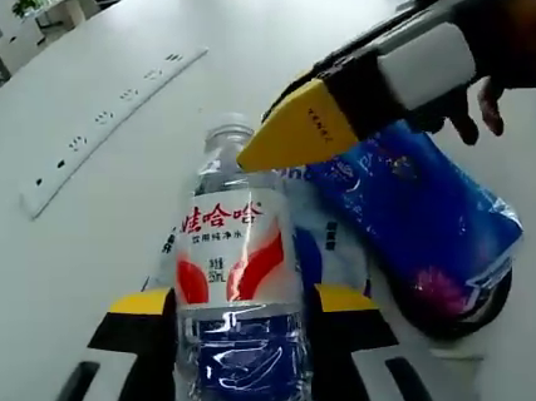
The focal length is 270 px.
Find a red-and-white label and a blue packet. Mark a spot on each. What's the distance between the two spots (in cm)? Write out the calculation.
Red-and-white label: at (234, 233), depth ≈ 9.9 cm
Blue packet: at (443, 234), depth ≈ 11.0 cm
Difference across the image ≈ 11.5 cm
Depth difference = 11.0 − 9.9 = 1.1 cm
Total distance = √(difference across the image² + depth difference²) = √(11.5² + 1.1²) = 11.6 cm
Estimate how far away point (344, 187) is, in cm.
14.2
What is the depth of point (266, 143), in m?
0.098
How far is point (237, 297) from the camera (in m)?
0.086
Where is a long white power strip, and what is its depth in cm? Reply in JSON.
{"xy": [39, 189], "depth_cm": 22.2}
